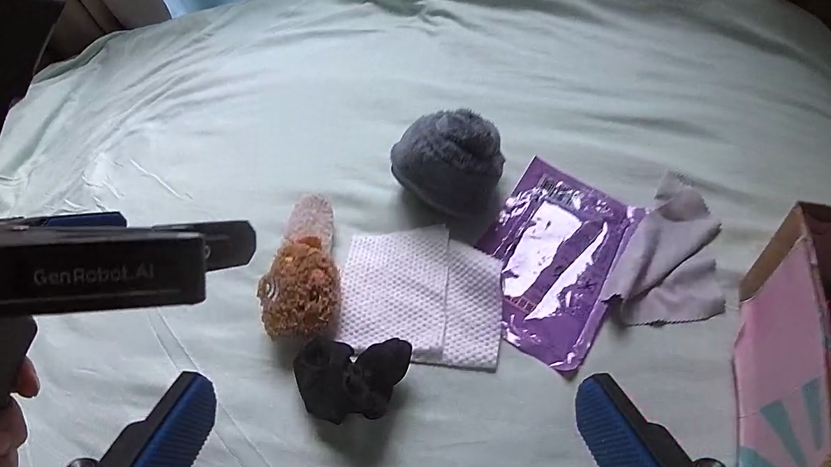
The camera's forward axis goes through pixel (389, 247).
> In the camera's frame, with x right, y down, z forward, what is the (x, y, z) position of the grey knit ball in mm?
(39, -68, 288)
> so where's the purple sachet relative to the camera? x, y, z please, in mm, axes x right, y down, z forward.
(128, -17, 306)
